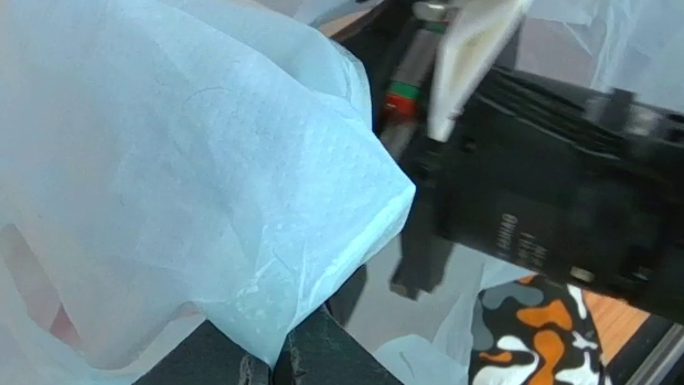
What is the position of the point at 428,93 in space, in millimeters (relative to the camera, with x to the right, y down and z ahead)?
(22, -26, 187)

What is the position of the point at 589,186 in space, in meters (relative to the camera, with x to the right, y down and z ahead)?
(0.064, -0.002, 0.193)

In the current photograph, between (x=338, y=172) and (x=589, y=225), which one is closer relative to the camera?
(x=338, y=172)

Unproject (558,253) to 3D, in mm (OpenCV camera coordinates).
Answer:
(58, 16, 201)

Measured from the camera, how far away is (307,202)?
10.7 centimetres

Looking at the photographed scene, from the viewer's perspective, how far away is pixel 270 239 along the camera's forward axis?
0.10 meters

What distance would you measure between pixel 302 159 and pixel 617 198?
0.11m

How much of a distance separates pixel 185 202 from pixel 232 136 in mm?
12

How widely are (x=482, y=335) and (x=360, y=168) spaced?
430 mm

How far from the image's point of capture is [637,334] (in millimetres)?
665

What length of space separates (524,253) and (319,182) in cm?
11.3

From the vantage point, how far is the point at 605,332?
64.1 cm

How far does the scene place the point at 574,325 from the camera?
548 millimetres

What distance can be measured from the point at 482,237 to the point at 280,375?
0.13 meters

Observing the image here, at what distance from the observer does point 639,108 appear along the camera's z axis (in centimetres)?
20.2

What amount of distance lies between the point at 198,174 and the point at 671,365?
2.180ft

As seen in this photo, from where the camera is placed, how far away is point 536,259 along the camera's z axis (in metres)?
0.21

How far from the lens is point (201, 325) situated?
10.5cm

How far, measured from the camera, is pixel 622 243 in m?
0.19

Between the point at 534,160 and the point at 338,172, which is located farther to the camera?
the point at 534,160
